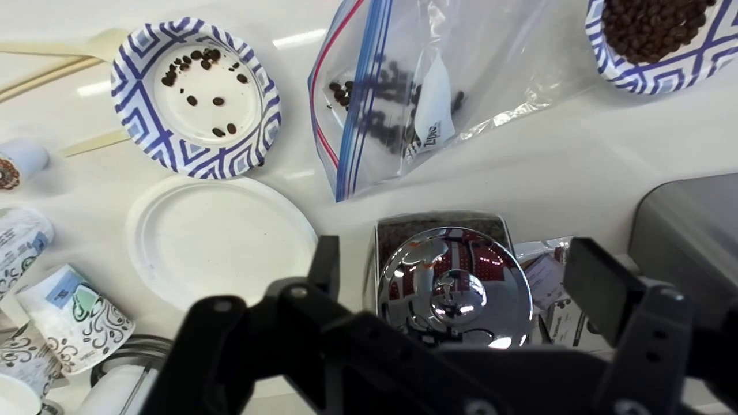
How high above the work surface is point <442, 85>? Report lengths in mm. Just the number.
84

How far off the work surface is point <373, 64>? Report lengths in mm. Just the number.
82

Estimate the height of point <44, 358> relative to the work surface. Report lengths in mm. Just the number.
76

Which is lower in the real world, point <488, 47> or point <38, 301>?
point <488, 47>

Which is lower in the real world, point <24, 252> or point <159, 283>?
point <159, 283>

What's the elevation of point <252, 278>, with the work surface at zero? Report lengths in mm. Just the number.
0

